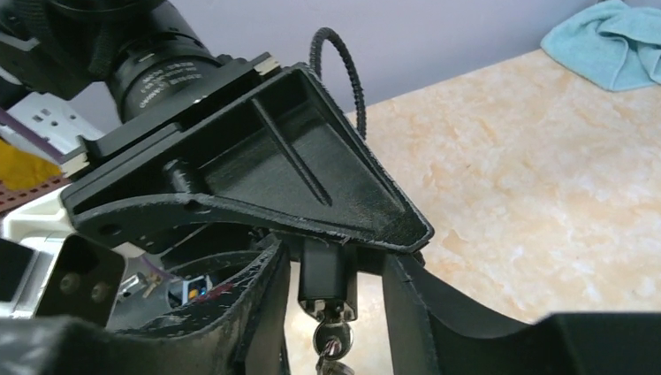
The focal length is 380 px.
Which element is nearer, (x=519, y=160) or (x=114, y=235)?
(x=114, y=235)

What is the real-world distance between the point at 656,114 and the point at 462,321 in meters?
0.673

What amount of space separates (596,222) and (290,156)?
0.478 m

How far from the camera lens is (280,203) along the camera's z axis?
5.48 inches

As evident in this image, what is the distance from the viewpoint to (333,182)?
13.9 cm

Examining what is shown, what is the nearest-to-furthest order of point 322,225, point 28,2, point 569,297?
point 322,225 < point 28,2 < point 569,297

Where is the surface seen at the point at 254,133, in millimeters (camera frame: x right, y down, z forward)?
(-30, -21, 153)

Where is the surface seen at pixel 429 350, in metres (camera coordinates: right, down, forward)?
(0.017, 0.028, 0.065)

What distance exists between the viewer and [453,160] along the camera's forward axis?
0.582 metres

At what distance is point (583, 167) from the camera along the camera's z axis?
51.8cm

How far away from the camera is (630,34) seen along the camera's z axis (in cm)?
59.7

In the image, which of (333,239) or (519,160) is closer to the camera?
(333,239)

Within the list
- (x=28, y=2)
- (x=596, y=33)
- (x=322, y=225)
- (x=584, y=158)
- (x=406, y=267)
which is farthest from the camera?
(x=596, y=33)

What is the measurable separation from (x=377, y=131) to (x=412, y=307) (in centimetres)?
59.5

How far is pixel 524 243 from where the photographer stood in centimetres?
46.9

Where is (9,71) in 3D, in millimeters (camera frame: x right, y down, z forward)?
(-188, -68, 232)

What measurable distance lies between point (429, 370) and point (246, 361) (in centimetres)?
3.4

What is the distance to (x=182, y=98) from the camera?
15.4 cm

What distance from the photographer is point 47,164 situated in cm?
67.8

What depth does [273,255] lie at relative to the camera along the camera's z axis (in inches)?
4.91

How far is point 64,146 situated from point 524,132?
1.990ft

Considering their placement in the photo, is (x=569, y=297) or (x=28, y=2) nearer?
(x=28, y=2)

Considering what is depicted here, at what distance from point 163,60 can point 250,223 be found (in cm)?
9.5
